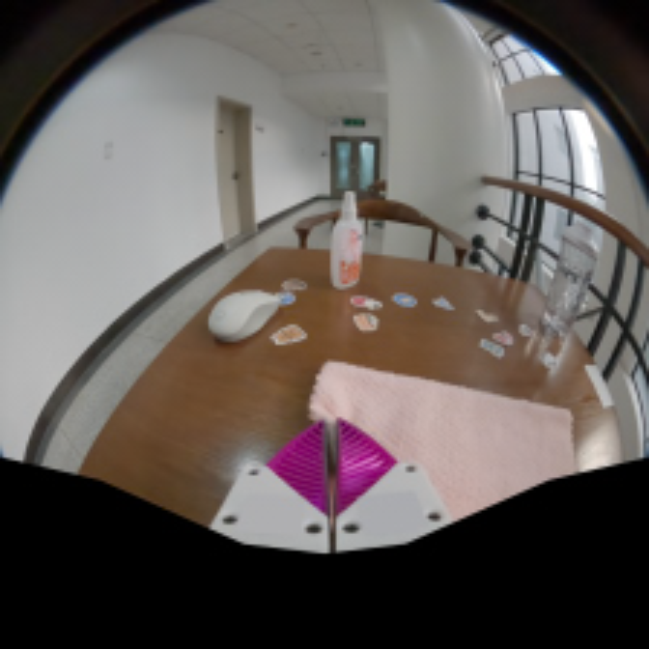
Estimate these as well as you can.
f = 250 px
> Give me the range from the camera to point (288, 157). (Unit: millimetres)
4058
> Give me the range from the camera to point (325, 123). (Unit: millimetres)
5114
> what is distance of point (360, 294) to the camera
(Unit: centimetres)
38.2
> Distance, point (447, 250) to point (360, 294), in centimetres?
117.5
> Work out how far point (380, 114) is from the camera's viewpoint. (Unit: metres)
4.377
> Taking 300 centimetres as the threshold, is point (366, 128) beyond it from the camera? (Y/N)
Y
